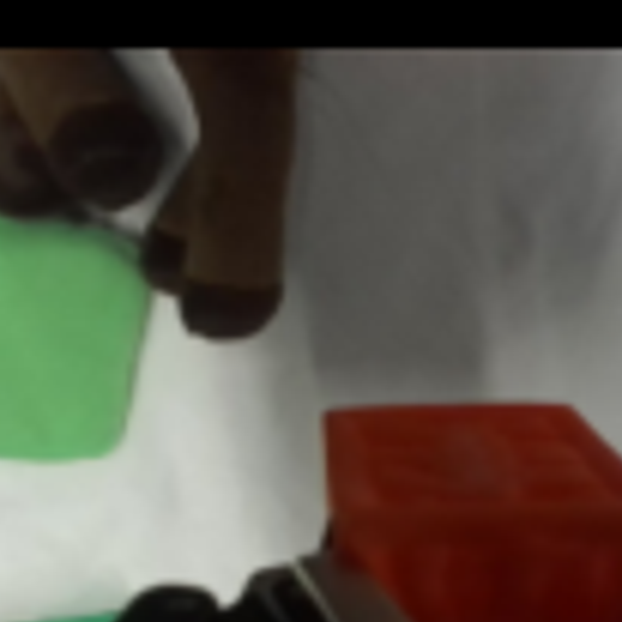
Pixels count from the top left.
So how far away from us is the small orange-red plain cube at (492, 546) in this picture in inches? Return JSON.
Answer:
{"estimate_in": 4.1}
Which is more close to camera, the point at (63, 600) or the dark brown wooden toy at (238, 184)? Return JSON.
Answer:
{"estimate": "dark brown wooden toy at (238, 184)"}
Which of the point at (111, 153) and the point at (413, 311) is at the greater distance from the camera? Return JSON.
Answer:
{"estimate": "point at (413, 311)"}
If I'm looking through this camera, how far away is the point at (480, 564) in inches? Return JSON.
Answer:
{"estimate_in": 4.1}
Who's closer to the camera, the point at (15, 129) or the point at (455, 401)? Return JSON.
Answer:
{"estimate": "point at (15, 129)"}
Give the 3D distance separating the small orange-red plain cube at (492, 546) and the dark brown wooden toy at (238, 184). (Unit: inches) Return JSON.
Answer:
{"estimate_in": 4.7}
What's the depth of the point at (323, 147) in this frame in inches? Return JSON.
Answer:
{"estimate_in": 9.5}
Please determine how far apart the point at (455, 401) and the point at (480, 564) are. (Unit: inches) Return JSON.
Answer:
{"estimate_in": 5.7}
